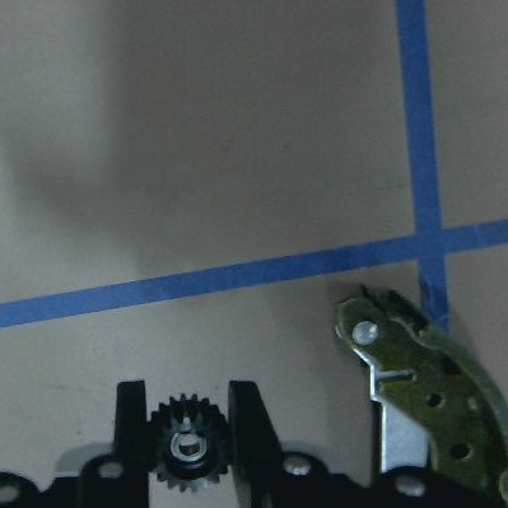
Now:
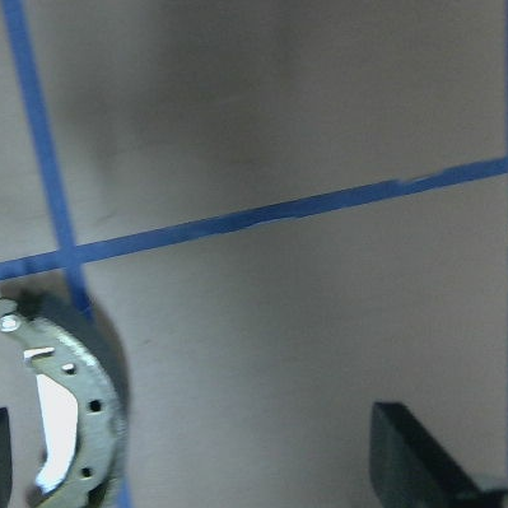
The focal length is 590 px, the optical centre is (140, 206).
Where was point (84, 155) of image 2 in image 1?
[475, 100]
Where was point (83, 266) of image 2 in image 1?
[447, 258]
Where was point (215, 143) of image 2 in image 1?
out of view
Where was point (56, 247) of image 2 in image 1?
[413, 231]
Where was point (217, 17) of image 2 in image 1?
out of view
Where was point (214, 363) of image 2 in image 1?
out of view
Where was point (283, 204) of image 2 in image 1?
out of view
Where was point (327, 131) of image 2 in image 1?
out of view
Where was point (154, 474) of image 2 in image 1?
out of view
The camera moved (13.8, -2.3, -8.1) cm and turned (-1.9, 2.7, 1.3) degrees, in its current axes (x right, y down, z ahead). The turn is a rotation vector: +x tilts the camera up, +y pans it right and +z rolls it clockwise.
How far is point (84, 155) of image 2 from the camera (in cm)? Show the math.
Match in image 1: (475, 100)
Lens distortion: small
Corrected for the turn = (475, 100) rotated by (1.9, -2.7, -1.3) degrees = (439, 75)
Parallax in x = 439 − 84 = 355 px
Pixels from centre = 439 − 140 = 299 px
Depth = (focal length × move right − pixels from centre × move ahead) ÷ parallax = (590 × 13.8 − 299 × (-8.1)) ÷ 355 = (8142 − (-2421.9)) ÷ 355 = 10563.9 ÷ 355 = 29.8 cm
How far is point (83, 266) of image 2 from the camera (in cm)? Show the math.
Match in image 1: (447, 258)
Lens distortion: small
Corrected for the turn = (447, 258) rotated by (1.9, -2.7, -1.3) degrees = (413, 231)
Parallax in x = 413 − 83 = 330 px
Pixels from centre = 413 − 140 = 273 px
Depth = (focal length × move right − pixels from centre × move ahead) ÷ parallax = (590 × 13.8 − 273 × (-8.1)) ÷ 330 = (8142 − (-2211.3)) ÷ 330 = 10353.3 ÷ 330 = 31.4 cm
